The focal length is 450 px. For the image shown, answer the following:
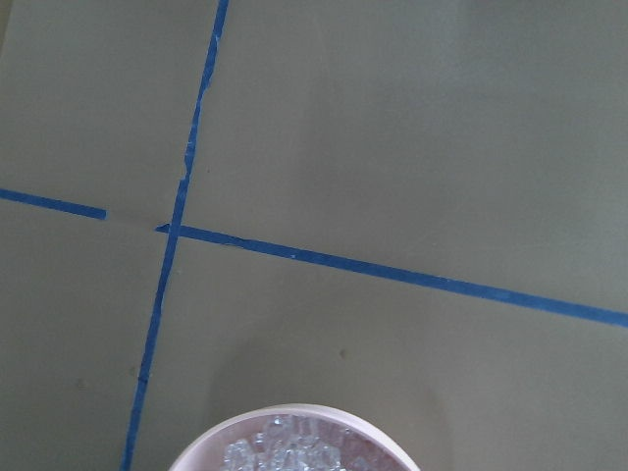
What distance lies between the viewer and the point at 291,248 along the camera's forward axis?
15.20 inches

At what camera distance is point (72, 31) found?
45.0 cm

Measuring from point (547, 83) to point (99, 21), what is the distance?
0.413m

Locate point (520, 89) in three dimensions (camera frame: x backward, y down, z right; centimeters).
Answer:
(-35.7, -11.4, 16.1)

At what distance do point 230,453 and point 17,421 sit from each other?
239 millimetres

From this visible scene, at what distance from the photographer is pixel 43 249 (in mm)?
438

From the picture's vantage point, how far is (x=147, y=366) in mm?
406

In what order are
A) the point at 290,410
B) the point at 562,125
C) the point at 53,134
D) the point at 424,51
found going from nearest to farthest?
the point at 290,410 → the point at 562,125 → the point at 424,51 → the point at 53,134

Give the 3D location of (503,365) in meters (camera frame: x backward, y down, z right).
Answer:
(-0.346, 0.100, 0.144)

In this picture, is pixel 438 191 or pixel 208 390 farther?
pixel 208 390

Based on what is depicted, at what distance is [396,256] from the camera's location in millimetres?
368

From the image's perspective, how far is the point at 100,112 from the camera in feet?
1.428

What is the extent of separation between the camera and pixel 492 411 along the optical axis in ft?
1.133

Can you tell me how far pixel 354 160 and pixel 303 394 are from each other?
200mm

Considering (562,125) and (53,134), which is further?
(53,134)

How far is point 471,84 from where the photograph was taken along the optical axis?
36.5 cm

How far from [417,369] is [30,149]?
0.420 metres

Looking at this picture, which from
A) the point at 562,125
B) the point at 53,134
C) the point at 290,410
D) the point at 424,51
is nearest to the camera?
the point at 290,410

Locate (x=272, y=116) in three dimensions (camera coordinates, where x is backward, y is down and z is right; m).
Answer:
(-0.398, -0.103, -0.038)

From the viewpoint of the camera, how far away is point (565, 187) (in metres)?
0.345

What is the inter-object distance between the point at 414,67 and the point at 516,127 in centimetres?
9.5

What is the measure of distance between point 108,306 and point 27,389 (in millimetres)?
117

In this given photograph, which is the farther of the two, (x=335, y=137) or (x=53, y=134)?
(x=53, y=134)
